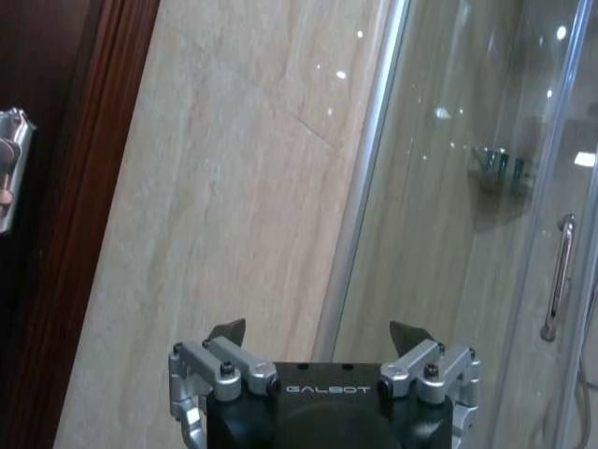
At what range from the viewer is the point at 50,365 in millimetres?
451

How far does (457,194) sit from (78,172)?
709 mm

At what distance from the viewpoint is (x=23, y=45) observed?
0.349m

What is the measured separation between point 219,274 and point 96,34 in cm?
36.4

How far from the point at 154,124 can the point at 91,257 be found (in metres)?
0.189

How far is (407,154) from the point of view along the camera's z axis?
25.73 inches

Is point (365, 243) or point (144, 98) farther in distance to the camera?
point (365, 243)

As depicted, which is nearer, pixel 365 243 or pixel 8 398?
pixel 8 398

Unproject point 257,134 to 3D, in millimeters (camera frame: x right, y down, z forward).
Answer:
(-96, -144, 643)

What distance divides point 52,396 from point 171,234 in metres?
0.250

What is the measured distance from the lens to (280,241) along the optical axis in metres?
0.716

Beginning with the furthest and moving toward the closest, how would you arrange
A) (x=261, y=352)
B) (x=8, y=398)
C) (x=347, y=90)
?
(x=347, y=90) > (x=261, y=352) > (x=8, y=398)

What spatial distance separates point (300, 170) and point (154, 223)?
13.06 inches

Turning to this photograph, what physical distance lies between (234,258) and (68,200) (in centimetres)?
29.6

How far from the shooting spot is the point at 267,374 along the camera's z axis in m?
0.127

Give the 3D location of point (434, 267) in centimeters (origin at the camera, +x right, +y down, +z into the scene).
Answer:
(28.8, 6.9, 66.0)

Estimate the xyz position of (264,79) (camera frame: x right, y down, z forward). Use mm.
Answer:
(-79, -230, 637)

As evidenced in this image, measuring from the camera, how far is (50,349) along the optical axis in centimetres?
44.9

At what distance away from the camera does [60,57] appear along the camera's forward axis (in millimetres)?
369

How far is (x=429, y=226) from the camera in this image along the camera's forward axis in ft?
2.174

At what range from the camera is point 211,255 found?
61.3 cm

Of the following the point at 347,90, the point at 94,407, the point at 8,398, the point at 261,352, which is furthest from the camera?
the point at 347,90

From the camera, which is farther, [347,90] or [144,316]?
[347,90]
